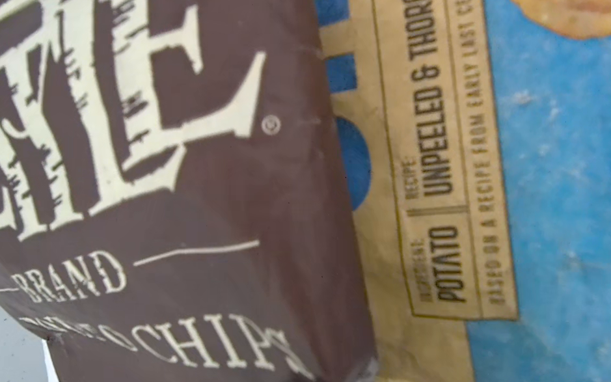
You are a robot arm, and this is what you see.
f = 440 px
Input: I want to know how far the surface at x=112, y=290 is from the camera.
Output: Looks like 9.7 cm.
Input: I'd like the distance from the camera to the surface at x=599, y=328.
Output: The surface at x=599, y=328 sits about 8.5 cm away.
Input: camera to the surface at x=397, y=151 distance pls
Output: 9.2 cm, roughly.
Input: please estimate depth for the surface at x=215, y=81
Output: Somewhere near 7.0 cm.
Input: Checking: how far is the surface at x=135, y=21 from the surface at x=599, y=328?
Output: Close to 9.9 cm.
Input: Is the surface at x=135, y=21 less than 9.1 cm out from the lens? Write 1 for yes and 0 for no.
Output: 1
